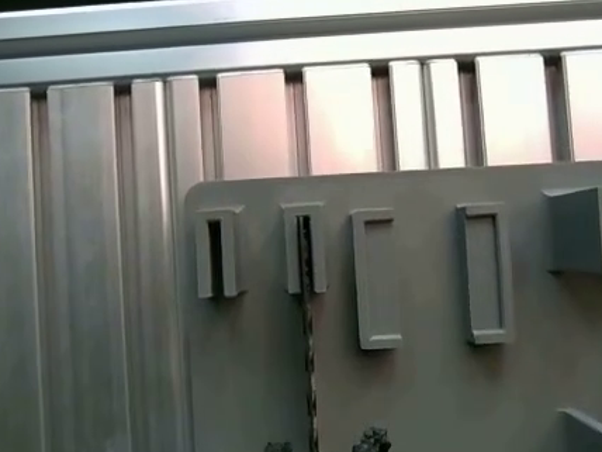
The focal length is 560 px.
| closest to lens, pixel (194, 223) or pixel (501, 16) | pixel (194, 223) |
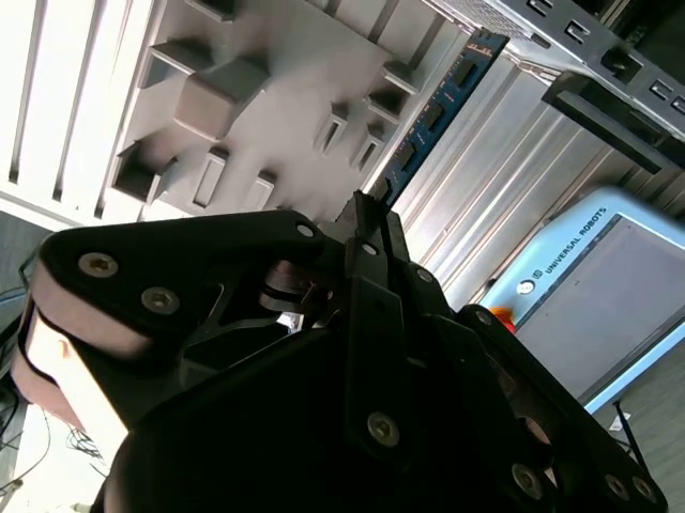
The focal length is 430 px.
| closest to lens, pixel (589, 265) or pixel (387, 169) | pixel (387, 169) |
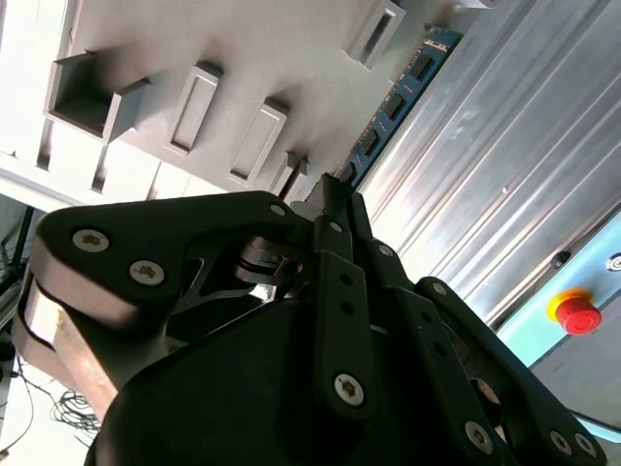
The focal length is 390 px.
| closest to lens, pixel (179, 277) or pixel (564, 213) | pixel (179, 277) |
